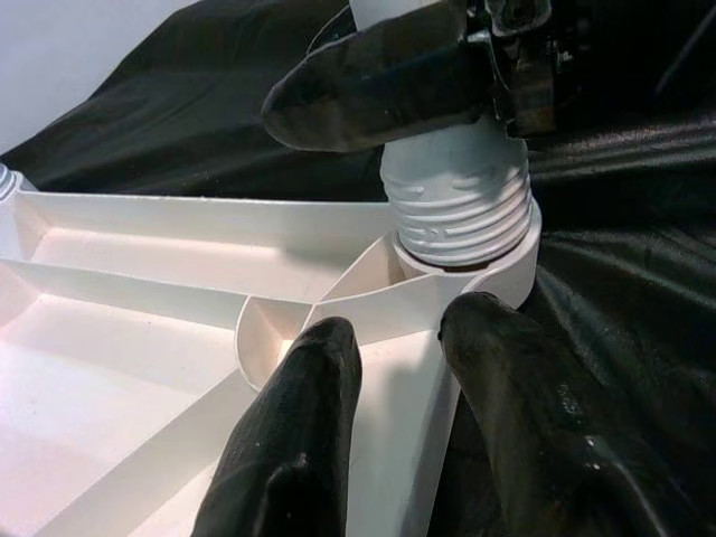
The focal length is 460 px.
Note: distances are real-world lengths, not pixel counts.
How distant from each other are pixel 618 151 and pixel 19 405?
0.309m

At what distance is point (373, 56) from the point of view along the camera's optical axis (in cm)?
10.5

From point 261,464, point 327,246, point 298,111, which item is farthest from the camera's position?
point 327,246

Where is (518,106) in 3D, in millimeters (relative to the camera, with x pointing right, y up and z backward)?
(35, 37, -102)

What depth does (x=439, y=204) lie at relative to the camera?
0.137m

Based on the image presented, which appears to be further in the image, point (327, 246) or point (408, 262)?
point (327, 246)

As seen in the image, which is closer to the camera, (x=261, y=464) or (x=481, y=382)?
(x=261, y=464)

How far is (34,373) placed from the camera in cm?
23.6

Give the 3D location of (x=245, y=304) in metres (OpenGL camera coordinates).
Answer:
(-0.046, -0.014, -0.181)

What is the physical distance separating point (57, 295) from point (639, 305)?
0.302 m

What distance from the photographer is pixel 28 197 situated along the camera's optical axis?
321 millimetres

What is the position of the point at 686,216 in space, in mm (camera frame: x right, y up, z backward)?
(129, 21, -178)

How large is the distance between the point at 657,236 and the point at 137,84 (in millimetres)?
468

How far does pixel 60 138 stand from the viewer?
1.410 feet

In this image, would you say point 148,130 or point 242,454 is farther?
point 148,130

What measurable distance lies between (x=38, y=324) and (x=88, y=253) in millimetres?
55

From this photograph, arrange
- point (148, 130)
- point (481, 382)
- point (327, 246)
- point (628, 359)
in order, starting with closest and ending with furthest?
1. point (481, 382)
2. point (628, 359)
3. point (327, 246)
4. point (148, 130)

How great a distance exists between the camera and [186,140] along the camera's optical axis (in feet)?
1.127

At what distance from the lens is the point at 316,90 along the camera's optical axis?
11.1 cm

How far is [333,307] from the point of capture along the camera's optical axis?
161 millimetres

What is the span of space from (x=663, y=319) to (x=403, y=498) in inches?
4.41

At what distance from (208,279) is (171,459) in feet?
0.332

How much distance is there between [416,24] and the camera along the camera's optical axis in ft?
0.329
